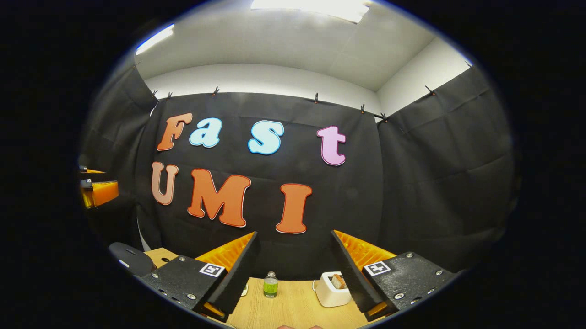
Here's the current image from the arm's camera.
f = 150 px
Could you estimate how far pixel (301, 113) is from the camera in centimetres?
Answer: 101.5
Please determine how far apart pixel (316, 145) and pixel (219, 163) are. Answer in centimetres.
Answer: 60.4
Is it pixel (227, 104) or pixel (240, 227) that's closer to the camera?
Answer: pixel (240, 227)
